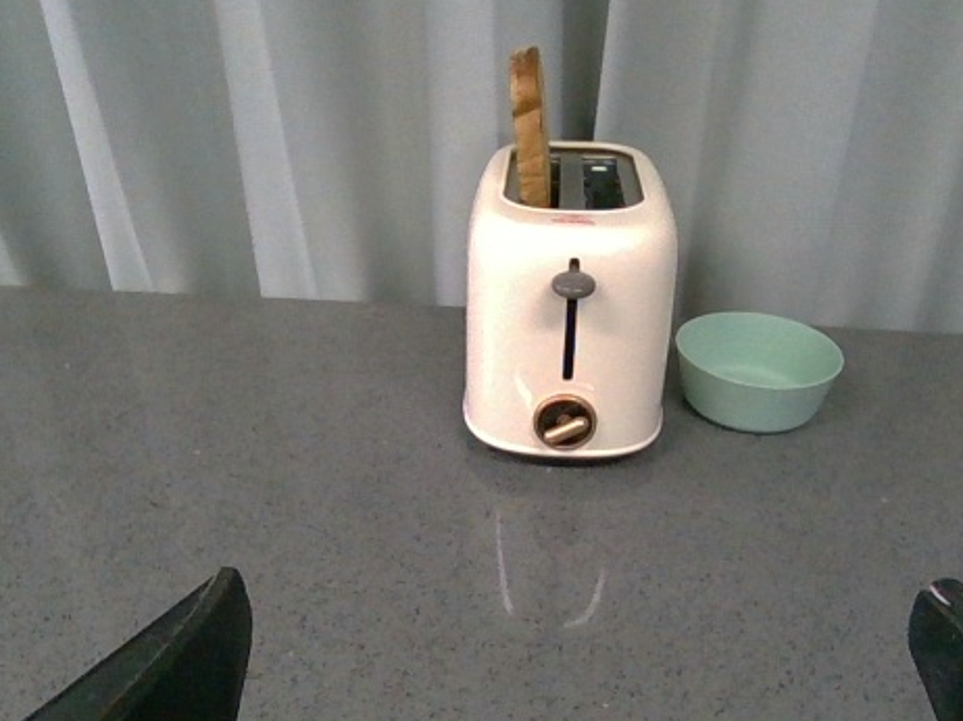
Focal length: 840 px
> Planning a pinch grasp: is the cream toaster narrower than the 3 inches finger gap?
No
